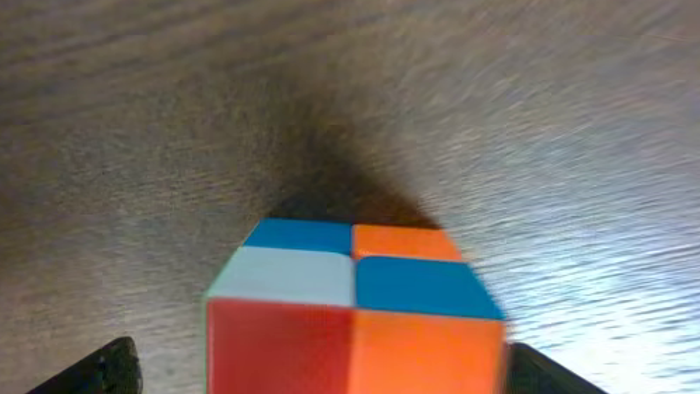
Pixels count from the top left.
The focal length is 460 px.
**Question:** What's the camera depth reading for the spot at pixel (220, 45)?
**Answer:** 4.4 inches.

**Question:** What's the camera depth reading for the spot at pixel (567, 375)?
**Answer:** 3.1 inches.

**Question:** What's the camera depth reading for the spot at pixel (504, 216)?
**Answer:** 4.8 inches.

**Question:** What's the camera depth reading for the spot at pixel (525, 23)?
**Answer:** 4.4 inches.

